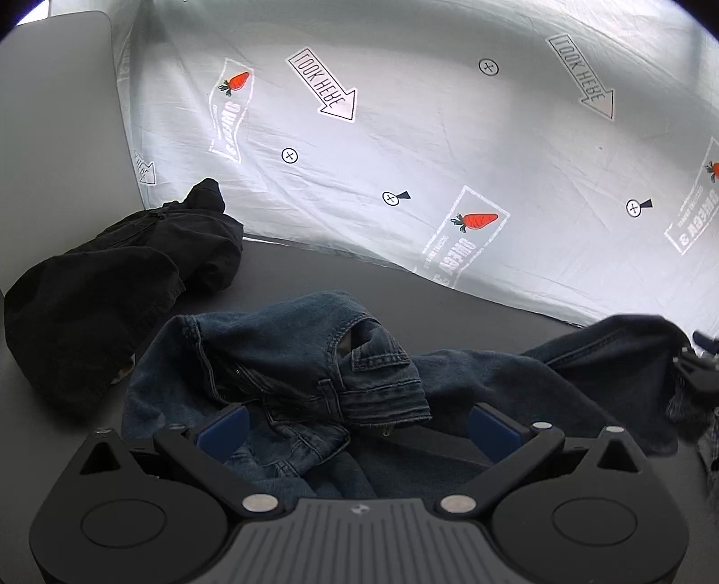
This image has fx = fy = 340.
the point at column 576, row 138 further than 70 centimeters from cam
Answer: no
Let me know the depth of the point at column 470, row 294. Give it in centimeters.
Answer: 59.7 centimeters
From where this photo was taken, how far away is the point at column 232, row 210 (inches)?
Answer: 24.0 inches
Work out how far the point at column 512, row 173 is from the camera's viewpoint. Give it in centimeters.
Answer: 40.9 centimeters
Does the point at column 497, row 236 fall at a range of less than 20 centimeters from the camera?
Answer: no
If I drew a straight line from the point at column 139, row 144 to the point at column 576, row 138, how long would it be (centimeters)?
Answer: 80.4 centimeters
